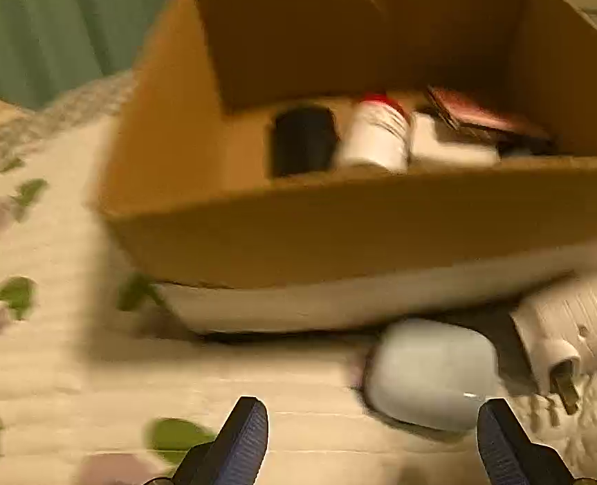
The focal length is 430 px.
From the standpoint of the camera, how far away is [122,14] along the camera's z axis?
1.366 metres

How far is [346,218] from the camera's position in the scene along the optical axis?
11.9 centimetres

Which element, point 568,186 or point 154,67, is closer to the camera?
point 568,186

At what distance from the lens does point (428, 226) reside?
0.123 meters

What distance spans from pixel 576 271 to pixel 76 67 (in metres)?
1.444

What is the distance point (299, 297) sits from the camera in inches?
5.86

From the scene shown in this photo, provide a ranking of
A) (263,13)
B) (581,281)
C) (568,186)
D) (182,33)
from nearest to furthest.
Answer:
1. (568,186)
2. (581,281)
3. (182,33)
4. (263,13)

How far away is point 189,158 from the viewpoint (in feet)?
0.656

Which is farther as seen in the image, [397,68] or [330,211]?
[397,68]

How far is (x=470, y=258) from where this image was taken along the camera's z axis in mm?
137

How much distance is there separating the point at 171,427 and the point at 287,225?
0.085 metres

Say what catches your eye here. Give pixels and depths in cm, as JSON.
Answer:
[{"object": "pale blue case", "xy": [432, 372], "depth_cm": 14.0}]

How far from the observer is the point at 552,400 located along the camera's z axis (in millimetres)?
147

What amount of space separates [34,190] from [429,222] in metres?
0.299

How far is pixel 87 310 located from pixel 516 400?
22.0 centimetres

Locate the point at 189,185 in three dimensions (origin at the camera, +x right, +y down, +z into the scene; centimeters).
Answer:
(-5.1, -2.7, 19.4)

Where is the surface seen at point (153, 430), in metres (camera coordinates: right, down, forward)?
(-0.055, 0.066, 0.139)

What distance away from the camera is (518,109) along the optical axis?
0.260 meters
